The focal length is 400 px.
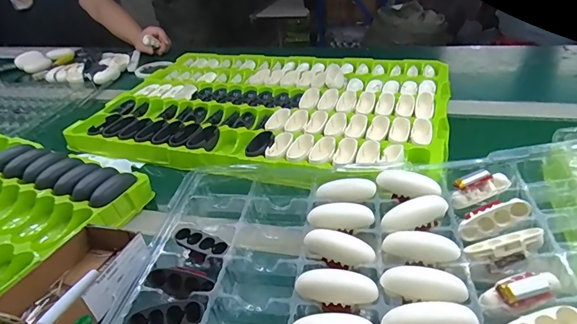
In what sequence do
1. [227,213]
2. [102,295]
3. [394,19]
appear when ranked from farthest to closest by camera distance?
[394,19] > [227,213] > [102,295]

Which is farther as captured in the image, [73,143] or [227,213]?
[73,143]

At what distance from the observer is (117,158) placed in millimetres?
604

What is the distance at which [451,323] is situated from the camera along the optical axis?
0.289m

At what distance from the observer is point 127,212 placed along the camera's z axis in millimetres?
474

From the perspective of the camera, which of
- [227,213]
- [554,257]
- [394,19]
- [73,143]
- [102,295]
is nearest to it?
[554,257]

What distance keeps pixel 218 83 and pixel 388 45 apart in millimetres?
1570

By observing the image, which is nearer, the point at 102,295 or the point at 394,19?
the point at 102,295

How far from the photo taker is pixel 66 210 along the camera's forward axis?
0.473 metres

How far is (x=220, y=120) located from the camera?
672mm

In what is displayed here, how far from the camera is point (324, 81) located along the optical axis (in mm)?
721

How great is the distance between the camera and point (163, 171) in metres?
0.605

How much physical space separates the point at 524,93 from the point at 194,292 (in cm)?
71.3

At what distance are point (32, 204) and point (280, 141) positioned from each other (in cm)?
32.8

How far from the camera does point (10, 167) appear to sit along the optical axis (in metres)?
0.511

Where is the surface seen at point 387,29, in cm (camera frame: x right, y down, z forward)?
(53.2, -71.0, 211.7)

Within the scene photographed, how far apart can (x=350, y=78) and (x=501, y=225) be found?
0.445 meters

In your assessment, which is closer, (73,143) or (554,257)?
(554,257)

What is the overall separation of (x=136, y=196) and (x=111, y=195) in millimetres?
30

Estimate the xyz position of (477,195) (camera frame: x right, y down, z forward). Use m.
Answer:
(0.197, 0.035, 0.414)

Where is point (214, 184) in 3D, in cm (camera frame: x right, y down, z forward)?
(-9.5, 2.9, 50.5)

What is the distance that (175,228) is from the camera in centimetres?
41.4

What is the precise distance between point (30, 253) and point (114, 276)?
4.22 inches
